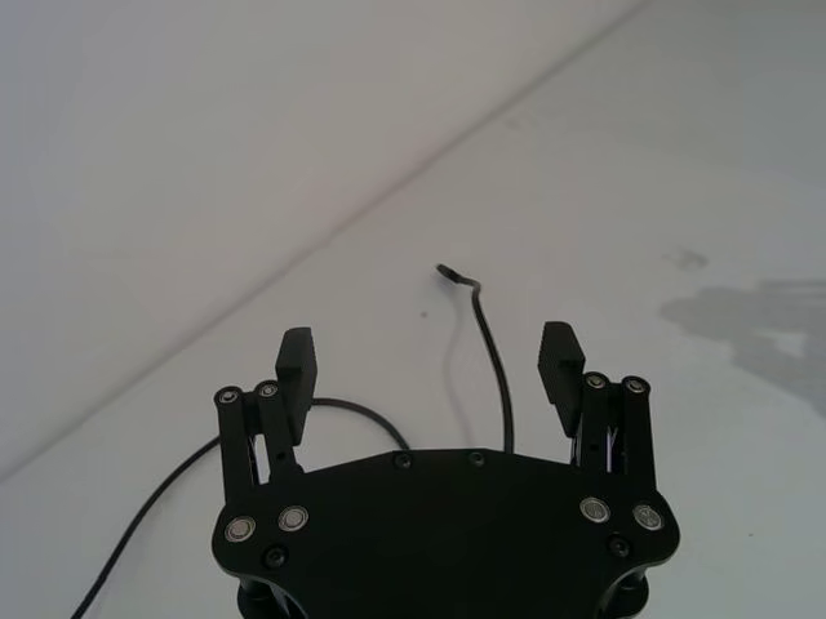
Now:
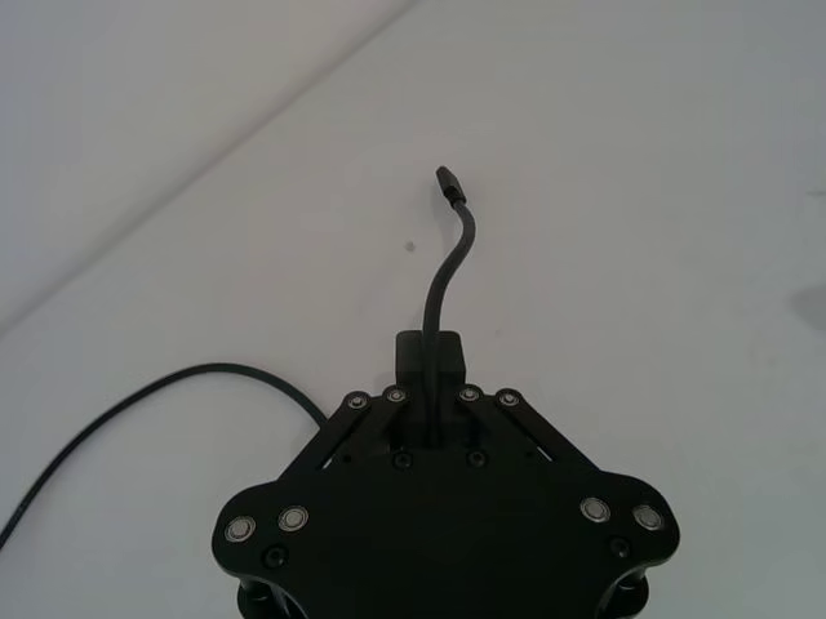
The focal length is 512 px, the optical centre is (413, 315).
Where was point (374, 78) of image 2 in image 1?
[389, 227]
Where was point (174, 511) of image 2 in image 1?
hidden
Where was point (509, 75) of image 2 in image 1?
[480, 218]
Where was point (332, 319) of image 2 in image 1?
[378, 365]
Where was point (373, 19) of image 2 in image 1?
[383, 195]
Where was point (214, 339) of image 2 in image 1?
hidden
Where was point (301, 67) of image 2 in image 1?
[335, 224]
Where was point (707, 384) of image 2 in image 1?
[621, 358]
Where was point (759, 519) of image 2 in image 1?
[658, 417]
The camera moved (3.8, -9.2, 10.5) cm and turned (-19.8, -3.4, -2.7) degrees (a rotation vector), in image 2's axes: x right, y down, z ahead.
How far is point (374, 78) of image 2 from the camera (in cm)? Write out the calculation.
Same point in image 1: (389, 227)
Lens distortion: small
With the camera's turn undone = (389, 227) rotated by (19.8, 3.4, 2.7) degrees = (428, 24)
Shift in x = 428 − 374 = 54 px
Pixels from centre = 428 − 413 = 15 px
Depth = (focal length × move right − pixels from centre × move ahead) ÷ shift = (512 × 3.8 − 15 × 10.5) ÷ 54 = (1945.6 − 157.5) ÷ 54 = 1788.1 ÷ 54 = 33.1 cm
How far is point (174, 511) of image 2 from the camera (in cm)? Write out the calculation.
Same point in image 1: hidden, so can't triangulate
Depth by eye ≈ 23.3 cm
